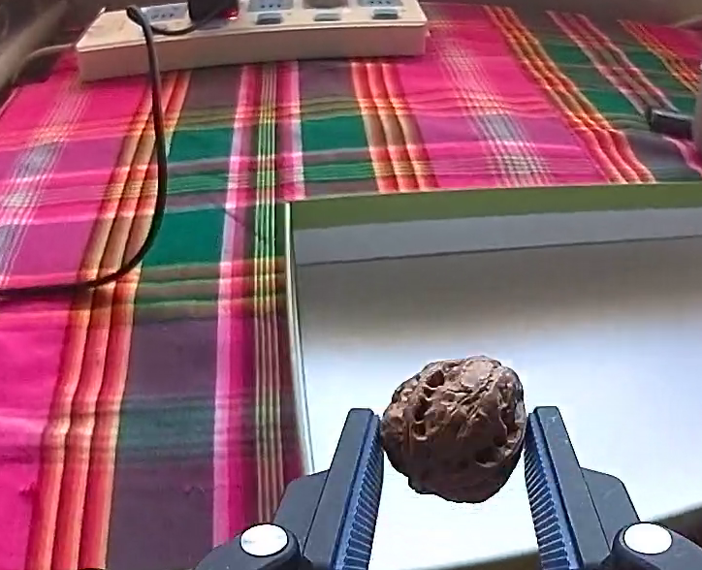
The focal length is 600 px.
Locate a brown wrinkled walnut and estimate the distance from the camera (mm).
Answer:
[457,427], 105 mm

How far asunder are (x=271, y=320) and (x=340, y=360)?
0.034 m

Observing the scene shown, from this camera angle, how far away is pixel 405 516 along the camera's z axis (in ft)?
0.579

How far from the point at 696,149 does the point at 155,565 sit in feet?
1.201

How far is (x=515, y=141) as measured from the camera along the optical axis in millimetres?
325

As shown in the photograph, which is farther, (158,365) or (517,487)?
(158,365)

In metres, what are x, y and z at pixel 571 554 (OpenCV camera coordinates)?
(0.029, 0.037, 0.071)

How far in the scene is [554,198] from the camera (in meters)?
0.240

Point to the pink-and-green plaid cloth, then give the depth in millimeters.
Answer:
[45, 313], 236 millimeters

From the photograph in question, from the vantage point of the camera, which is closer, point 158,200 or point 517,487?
point 517,487

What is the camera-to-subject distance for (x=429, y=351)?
0.222 m

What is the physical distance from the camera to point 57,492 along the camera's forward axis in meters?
0.181

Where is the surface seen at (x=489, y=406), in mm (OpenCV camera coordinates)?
(25, 23, 107)

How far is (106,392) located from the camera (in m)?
0.211

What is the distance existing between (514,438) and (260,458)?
0.109 m

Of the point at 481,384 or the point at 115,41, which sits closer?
the point at 481,384

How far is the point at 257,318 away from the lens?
0.235m

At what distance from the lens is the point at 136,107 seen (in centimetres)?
35.4

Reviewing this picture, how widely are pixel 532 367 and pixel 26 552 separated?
195 mm
